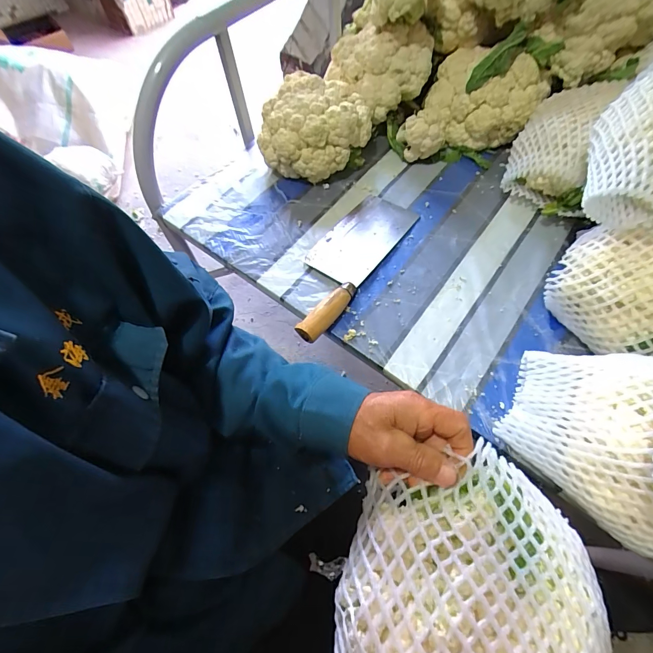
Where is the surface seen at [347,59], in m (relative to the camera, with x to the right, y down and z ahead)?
(0.035, -0.442, 0.593)

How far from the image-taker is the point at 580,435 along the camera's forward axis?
334 millimetres

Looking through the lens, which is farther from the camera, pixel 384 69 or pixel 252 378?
pixel 384 69

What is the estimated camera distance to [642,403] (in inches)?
12.38

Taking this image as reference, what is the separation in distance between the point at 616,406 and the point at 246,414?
0.339m

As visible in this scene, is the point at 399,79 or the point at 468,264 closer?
the point at 468,264

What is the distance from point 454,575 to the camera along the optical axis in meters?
0.244

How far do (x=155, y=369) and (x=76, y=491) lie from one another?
0.291 ft

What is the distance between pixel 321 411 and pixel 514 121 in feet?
1.863

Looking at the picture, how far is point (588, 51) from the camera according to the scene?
1.732ft

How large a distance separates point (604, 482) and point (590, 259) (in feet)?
0.781

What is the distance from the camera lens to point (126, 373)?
25.1 centimetres

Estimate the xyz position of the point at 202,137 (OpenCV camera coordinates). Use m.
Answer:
(-0.440, -0.669, 1.273)

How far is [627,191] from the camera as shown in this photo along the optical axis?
34.6 centimetres

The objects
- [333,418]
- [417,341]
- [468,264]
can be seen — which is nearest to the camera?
[333,418]

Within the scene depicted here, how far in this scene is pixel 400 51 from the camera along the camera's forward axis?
0.580m

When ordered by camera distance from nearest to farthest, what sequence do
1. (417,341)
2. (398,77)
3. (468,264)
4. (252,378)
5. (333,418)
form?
1. (333,418)
2. (252,378)
3. (417,341)
4. (468,264)
5. (398,77)

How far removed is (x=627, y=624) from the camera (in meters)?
0.601

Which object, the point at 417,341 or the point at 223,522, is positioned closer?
the point at 223,522

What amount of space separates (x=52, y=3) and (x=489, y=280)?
88.70 inches

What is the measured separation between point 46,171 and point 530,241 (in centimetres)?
56.6

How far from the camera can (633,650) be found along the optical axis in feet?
2.028

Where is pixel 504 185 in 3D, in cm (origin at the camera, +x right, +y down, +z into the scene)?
(27.2, -21.5, 54.7)
